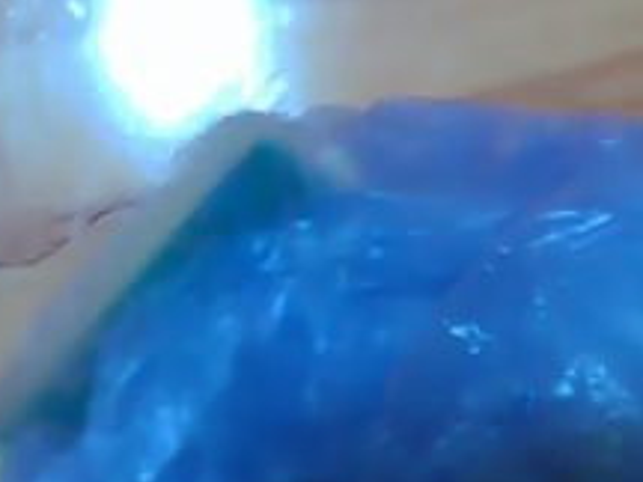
### How far from the camera would you say the spot at pixel (314, 111) is?
1. 100.0 cm
2. 58.7 cm
3. 34.4 cm
3. 34.4 cm

### How far does the spot at pixel (549, 4) lie from the point of view of this shot?
1. 12.9 cm
2. 7.8 cm
3. 34.9 cm
4. 21.2 cm
3. 34.9 cm

### Tell me how far into the scene the spot at pixel (132, 200) sits, measured from the camera.
1. 34.1 cm
2. 17.9 cm
1. 34.1 cm

### i need the depth for the spot at pixel (596, 52)
1. 35.0 cm
2. 16.1 cm
1. 35.0 cm

### How far is the spot at pixel (266, 75) from me, looking through this camera?
1. 21.2 cm
2. 34.3 cm
2. 34.3 cm

### Checking: how far is the spot at pixel (132, 200) from the spot at pixel (596, 28)?
1. 44.7 cm
2. 23.5 cm
3. 12.4 cm
4. 6.5 cm
3. 12.4 cm

### How far from the camera would you say the spot at pixel (61, 25) is?
1. 20.3 cm
2. 12.2 cm
3. 7.3 cm
4. 33.9 cm
4. 33.9 cm

